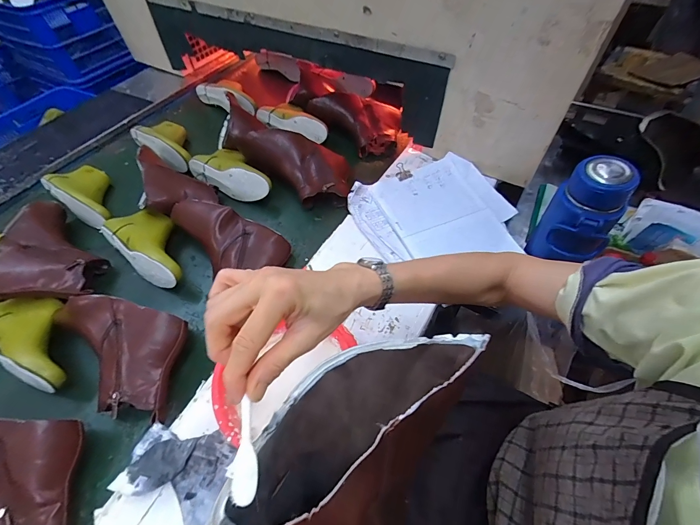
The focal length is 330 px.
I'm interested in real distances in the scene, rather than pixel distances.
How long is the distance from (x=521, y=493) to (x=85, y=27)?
88.49 inches

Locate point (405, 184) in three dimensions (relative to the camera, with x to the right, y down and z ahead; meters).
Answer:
(0.122, -0.173, 0.726)

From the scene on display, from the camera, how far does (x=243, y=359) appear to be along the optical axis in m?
0.237

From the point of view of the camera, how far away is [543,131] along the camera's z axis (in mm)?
631

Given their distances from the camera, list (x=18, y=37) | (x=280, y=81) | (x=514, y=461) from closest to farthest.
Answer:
(x=514, y=461) < (x=280, y=81) < (x=18, y=37)

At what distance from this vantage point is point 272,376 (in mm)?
252

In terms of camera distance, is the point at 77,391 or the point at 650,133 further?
the point at 650,133

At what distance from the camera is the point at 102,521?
39.9cm

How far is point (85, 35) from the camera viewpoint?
1.523 metres

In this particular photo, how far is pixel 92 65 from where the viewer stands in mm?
1592

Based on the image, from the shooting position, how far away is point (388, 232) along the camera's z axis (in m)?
0.661

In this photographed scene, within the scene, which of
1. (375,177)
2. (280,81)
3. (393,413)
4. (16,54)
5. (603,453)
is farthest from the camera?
(16,54)

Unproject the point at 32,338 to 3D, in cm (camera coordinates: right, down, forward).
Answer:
(-49.9, 11.9, 51.6)

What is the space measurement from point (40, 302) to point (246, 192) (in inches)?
16.48

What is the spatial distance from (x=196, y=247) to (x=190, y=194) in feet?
0.367

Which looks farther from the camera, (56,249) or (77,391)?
(56,249)

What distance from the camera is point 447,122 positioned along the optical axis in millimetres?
718

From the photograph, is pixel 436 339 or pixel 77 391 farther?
pixel 77 391

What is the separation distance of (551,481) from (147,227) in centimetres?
73.3

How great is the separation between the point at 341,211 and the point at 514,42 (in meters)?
0.437

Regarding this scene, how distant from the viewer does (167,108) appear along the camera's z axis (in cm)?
100.8

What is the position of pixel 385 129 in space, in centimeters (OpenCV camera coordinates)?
(8.9, -33.7, 83.0)

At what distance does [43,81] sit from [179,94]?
155.6 centimetres
